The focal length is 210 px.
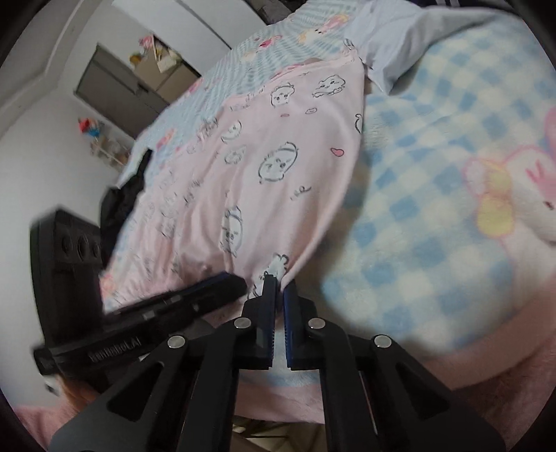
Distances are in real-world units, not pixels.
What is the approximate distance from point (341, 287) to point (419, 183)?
2.88 inches

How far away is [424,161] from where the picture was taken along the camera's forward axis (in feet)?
0.327

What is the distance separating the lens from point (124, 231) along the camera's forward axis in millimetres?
443

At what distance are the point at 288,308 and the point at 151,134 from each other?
1.378 meters

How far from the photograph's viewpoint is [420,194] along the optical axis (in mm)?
95

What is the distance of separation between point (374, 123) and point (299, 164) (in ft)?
0.227

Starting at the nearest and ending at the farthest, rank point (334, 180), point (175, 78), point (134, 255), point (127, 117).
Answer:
point (334, 180)
point (134, 255)
point (175, 78)
point (127, 117)

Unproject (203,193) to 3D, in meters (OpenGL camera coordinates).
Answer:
(-0.086, 0.038, -0.239)

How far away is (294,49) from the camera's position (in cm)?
35.9

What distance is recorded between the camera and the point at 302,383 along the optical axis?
10.0 cm

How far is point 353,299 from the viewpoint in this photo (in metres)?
0.104

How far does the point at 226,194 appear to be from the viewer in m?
0.204

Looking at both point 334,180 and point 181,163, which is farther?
point 181,163

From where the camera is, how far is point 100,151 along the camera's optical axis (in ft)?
6.311

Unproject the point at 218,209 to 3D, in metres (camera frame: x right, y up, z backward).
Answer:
(-0.056, 0.016, -0.201)

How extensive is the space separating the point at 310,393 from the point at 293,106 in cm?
25.9

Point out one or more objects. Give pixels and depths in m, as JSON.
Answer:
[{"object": "dark garment", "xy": [122, 202], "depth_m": 0.531}]
